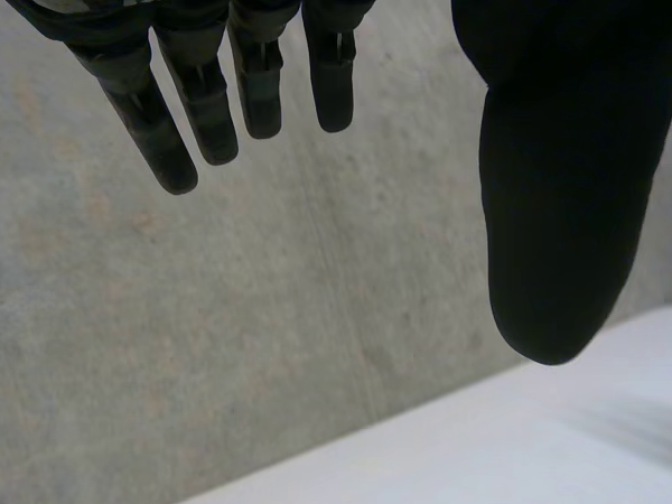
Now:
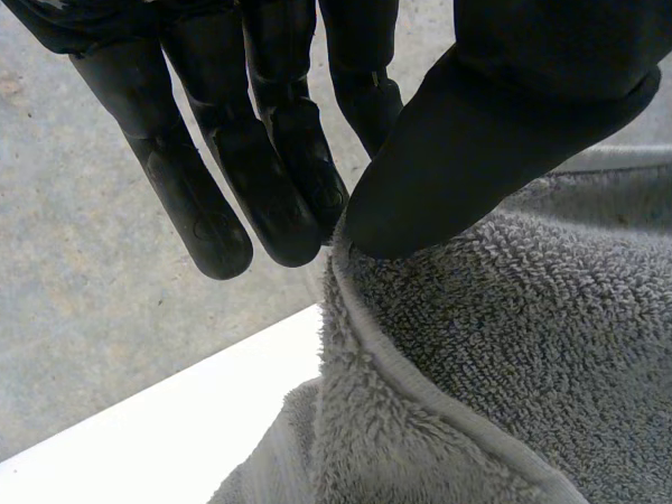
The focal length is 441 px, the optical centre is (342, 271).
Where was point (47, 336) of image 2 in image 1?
[133, 433]
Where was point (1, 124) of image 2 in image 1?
[129, 248]
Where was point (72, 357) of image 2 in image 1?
[150, 454]
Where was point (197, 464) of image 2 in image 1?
out of view
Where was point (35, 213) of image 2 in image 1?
[142, 324]
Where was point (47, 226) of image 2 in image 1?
[150, 336]
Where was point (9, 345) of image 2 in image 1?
[101, 438]
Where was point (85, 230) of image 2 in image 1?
[180, 341]
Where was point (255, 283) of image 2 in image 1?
[319, 401]
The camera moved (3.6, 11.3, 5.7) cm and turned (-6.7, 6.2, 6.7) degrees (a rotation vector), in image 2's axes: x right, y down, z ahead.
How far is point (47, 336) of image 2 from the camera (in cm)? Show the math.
In image 1: (133, 433)
Lens distortion: small
Corrected for the turn = (133, 433) rotated by (6.7, -6.2, -6.7) degrees = (99, 410)
Parallax in y = 410 - 336 = 74 px
Pixels from centre = 410 - 271 = 139 px
Depth = (focal length × move down - pixels from centre × move ahead) / parallax = (441 × 11.3 - 139 × 5.7) / 74 = (4983.3 - 792.3) / 74 = 4191 / 74 = 56.6 cm
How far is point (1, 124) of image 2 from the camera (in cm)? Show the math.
In image 1: (129, 248)
Lens distortion: small
Corrected for the turn = (129, 248) rotated by (6.7, -6.2, -6.7) degrees = (60, 223)
Parallax in y = 223 - 124 = 99 px
Pixels from centre = 223 - 271 = -48 px
Depth = (focal length × move down - pixels from centre × move ahead) / parallax = (441 × 11.3 - (-48) × 5.7) / 99 = (4983.3 - (-273.6)) / 99 = 5256.9 / 99 = 53.1 cm
